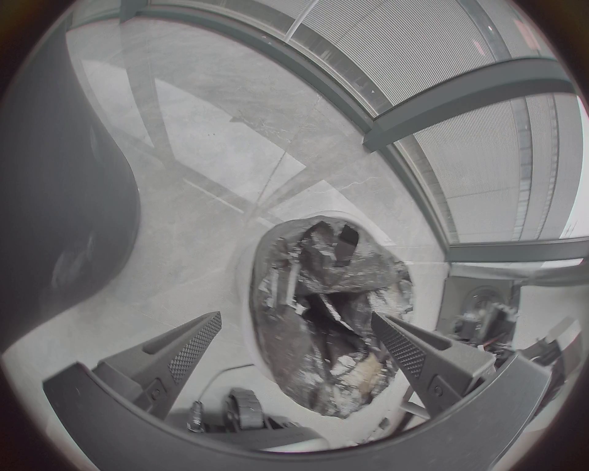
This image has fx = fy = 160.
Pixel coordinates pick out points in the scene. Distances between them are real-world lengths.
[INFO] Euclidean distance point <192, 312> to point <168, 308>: 5.6 centimetres
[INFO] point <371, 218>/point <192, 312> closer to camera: point <192, 312>
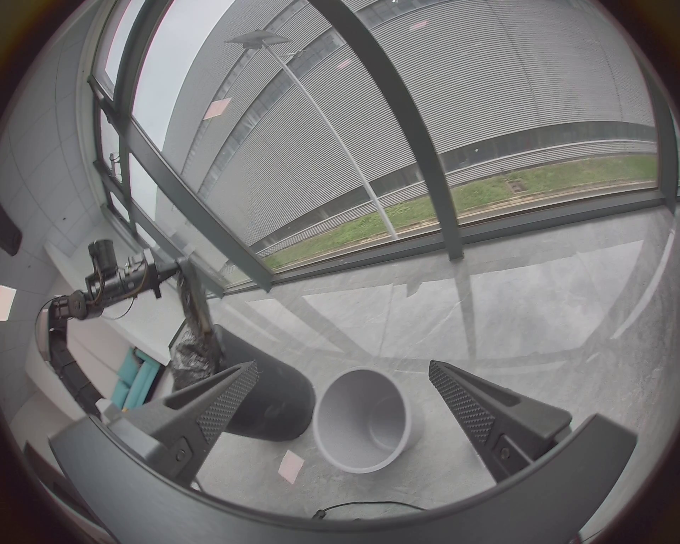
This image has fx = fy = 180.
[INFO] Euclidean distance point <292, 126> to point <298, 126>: 2.3 centimetres
